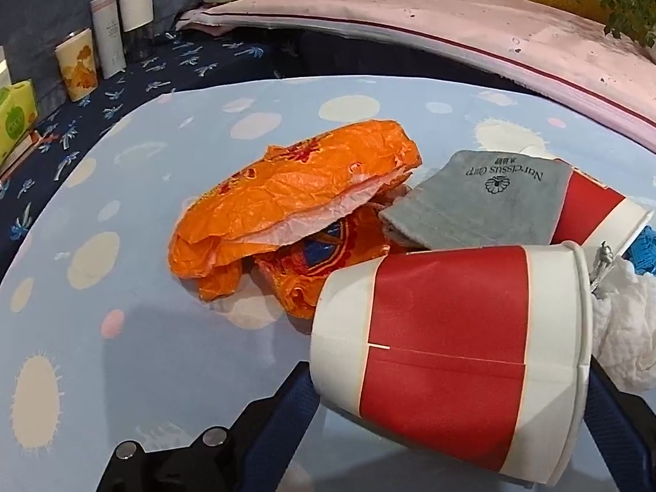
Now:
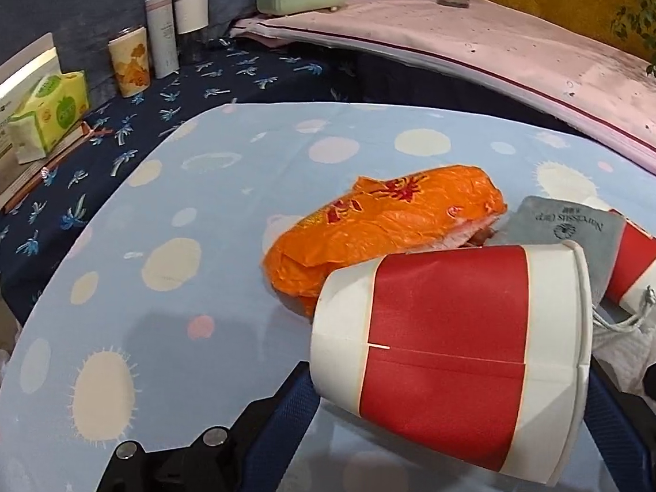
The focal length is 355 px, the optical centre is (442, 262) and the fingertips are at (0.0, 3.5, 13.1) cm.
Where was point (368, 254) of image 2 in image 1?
[251, 223]
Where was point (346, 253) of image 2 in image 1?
[228, 224]
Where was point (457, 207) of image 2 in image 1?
[359, 163]
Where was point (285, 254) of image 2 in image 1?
[178, 234]
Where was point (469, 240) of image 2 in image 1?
[372, 199]
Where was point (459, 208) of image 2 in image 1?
[361, 163]
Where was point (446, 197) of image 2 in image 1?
[350, 154]
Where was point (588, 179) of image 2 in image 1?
[536, 134]
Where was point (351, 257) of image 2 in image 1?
[232, 227]
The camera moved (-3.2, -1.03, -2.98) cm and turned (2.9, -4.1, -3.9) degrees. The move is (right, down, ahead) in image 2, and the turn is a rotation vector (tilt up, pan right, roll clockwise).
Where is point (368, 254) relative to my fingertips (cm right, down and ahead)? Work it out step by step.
Match in image 1: (251, 223)
Lens distortion: too large to triangulate
Depth by eye ≈ 16.5 cm
Right of the camera = (x - centre x) * depth / focal length = (368 - 442) * 16.5 / 355 = -3.4 cm
Down from the camera = (y - centre y) * depth / focal length = (254 - 262) * 16.5 / 355 = -0.4 cm
From the fingertips = (right, down, depth) - fingertips = (-3.4, -0.4, 16.5) - (0.0, 3.5, 13.1) = (-3.4, -3.9, 3.4) cm
If I closed now, would that point be between the fingertips? no
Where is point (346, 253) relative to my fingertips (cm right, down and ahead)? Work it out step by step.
Match in image 1: (228, 224)
Lens distortion: too large to triangulate
Depth by eye ≈ 16.4 cm
Right of the camera ≈ -4.6 cm
Down from the camera ≈ -0.4 cm
From the fingertips = (right, down, depth) - fingertips = (-4.6, -0.4, 16.4) - (0.0, 3.5, 13.1) = (-4.6, -3.9, 3.3) cm
If I closed now, would that point be between the fingertips? no
